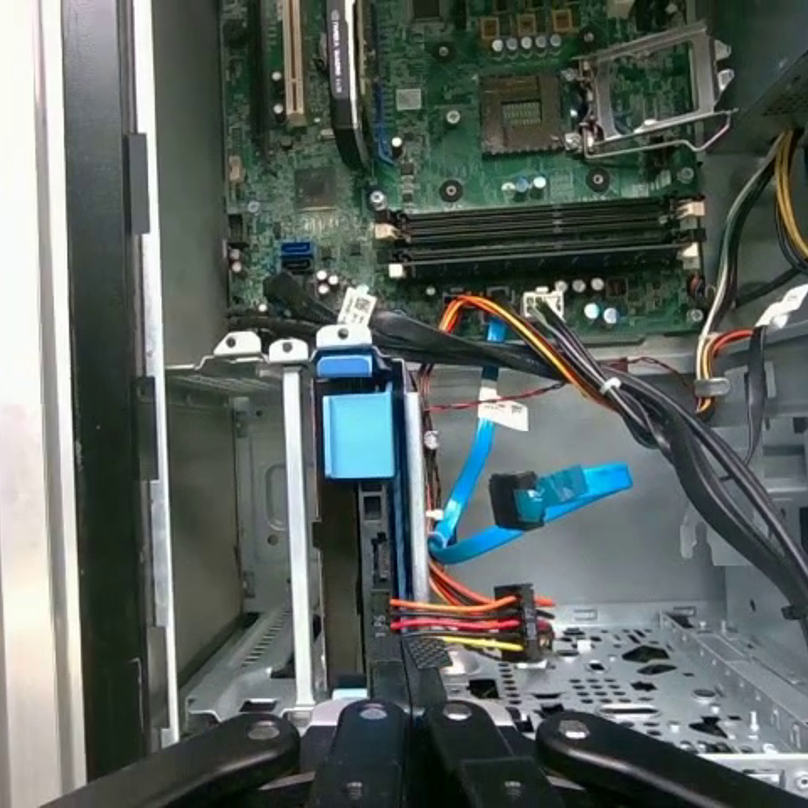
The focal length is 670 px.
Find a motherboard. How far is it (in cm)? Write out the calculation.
Pixel: (499, 152)
Endpoints: (226, 170), (699, 170)
Span in pixels = 699 − 226 = 473 px
Actual span ≈ 24.4 cm
Distance = focal length × actual span / span in pixels = 670 × 24.4 / 473 = 34.6 cm
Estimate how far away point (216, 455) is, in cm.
33.1
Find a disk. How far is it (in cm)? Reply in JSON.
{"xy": [361, 441], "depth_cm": 20.8}
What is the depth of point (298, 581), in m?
0.21
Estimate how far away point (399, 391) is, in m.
0.22
